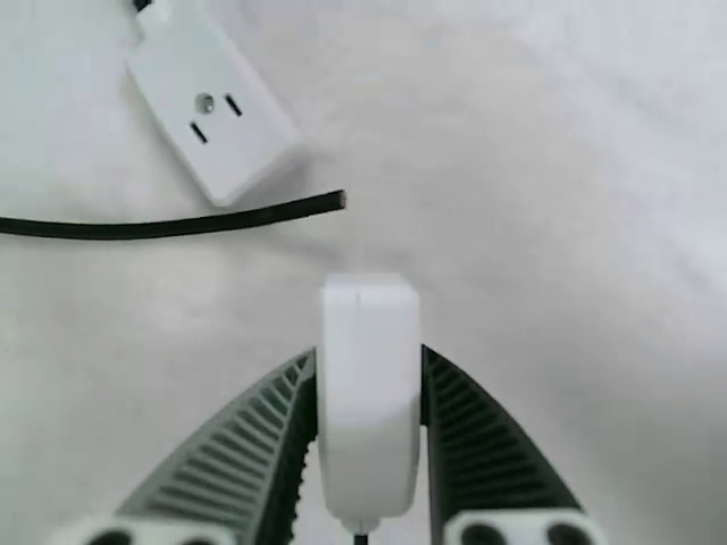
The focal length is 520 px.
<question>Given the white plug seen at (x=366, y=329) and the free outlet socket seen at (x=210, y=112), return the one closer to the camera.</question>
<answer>The white plug.</answer>
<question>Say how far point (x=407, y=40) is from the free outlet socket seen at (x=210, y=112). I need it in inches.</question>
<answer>~2.1 inches.</answer>
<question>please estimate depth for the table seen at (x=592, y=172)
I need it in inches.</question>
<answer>~5.4 inches.</answer>
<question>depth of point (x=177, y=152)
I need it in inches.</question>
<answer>~5.6 inches.</answer>
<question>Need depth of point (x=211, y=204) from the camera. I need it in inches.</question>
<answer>~5.7 inches.</answer>
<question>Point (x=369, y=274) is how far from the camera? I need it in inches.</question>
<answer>~5.9 inches.</answer>
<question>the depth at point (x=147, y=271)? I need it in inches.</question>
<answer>~6.0 inches.</answer>
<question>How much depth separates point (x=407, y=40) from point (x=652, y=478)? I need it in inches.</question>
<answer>~1.2 inches.</answer>
